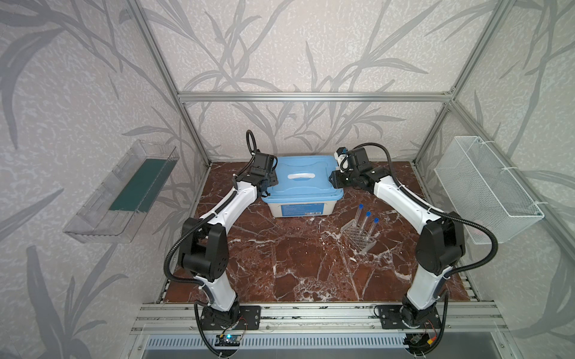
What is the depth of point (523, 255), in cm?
68.5
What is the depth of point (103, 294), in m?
0.63
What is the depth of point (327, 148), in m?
1.23
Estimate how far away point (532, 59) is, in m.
0.66
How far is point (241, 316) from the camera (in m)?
0.75
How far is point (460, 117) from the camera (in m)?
0.92
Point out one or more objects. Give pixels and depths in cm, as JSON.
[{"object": "clear acrylic test tube rack", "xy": [360, 242], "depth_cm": 90.7}, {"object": "white wire mesh basket", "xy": [494, 202], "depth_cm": 63.6}, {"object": "aluminium base rail", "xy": [167, 318], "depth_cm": 76.6}]
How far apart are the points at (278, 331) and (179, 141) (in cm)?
89.0
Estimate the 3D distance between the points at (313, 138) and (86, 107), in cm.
86.4
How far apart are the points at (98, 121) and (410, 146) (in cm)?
130.7
